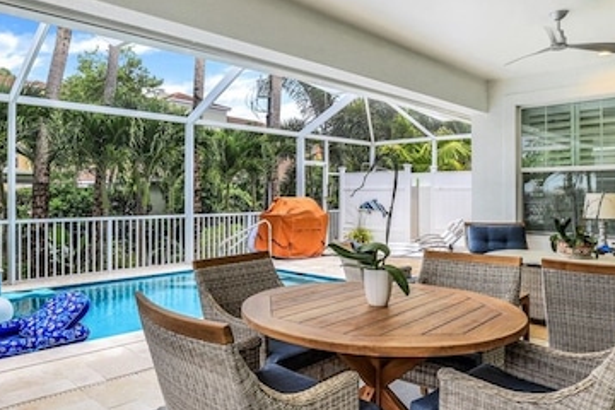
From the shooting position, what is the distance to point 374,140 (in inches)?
445

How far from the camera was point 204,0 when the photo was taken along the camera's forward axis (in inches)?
130

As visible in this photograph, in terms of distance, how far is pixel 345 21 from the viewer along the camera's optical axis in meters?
4.41

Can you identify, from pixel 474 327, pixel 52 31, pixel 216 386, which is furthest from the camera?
pixel 52 31

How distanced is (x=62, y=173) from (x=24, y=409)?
5479mm

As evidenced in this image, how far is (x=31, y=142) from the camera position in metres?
7.21

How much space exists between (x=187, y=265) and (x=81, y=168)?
225 cm

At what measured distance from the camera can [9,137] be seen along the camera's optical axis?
19.9ft

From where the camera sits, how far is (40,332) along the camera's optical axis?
171 inches

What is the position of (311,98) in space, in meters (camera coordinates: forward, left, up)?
(10.40, -0.06, 2.22)

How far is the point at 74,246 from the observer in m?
6.96

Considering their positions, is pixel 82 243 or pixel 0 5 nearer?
pixel 0 5

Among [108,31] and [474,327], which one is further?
[108,31]

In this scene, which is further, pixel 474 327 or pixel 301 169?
pixel 301 169

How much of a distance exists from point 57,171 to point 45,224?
1104 millimetres

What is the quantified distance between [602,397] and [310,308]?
1094 mm

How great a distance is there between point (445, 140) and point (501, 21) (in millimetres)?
6284

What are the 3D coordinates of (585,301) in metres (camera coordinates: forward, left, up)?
(2.84, -1.50, -0.52)

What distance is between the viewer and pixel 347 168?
1131 centimetres

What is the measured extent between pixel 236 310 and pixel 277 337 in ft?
3.23

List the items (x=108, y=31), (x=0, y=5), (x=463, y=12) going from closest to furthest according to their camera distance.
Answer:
(x=0, y=5) → (x=108, y=31) → (x=463, y=12)

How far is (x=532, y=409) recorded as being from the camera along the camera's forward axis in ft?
5.09

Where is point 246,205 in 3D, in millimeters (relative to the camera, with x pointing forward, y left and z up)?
(9521, 1187, -12)
